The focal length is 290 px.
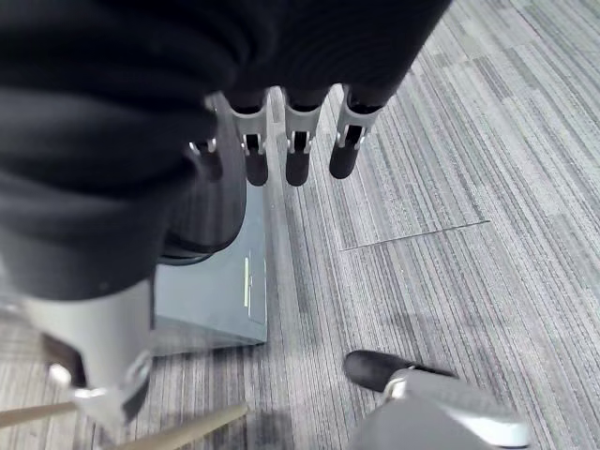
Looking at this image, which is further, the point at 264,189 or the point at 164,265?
the point at 264,189

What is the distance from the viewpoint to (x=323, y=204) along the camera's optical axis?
2.232ft

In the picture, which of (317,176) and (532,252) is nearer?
(532,252)

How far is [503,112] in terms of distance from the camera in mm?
656

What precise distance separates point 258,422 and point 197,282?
330 millimetres

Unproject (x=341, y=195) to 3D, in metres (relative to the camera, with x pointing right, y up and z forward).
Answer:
(0.112, 0.107, 0.678)

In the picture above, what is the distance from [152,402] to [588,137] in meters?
1.041

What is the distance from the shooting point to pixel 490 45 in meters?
0.745

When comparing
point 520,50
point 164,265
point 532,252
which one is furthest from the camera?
point 520,50

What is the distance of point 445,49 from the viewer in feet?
2.551

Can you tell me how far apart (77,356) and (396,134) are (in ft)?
2.463

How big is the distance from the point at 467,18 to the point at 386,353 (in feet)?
2.999

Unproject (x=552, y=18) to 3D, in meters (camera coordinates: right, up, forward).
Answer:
(0.661, 0.571, 0.733)

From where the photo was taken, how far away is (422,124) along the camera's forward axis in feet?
2.287

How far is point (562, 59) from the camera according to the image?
0.678m

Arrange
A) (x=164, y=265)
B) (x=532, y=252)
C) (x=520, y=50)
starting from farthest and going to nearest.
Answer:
(x=520, y=50) > (x=532, y=252) > (x=164, y=265)

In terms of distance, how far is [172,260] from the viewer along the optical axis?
1.153ft

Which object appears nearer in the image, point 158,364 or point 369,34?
point 369,34

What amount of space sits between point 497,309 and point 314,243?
354 mm

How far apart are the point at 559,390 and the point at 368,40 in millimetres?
612

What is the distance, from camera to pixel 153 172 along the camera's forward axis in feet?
0.205

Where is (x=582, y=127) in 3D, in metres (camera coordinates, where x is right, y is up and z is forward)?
(0.594, 0.236, 0.598)

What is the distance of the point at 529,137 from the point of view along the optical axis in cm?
61.7
